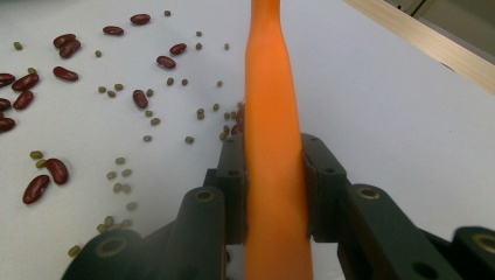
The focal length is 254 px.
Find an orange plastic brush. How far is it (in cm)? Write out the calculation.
Position in the image: (272, 144)
Opposite edges: (246, 140), (300, 140)
Size in pixels = 300 - 246 = 54 px
Actual size ≈ 1.9 cm
Depth = focal length × actual size / size in pixels = 254 × 1.9 / 54 = 8.9 cm
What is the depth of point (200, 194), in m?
0.072
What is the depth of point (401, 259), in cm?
4.8
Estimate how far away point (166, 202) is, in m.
0.144
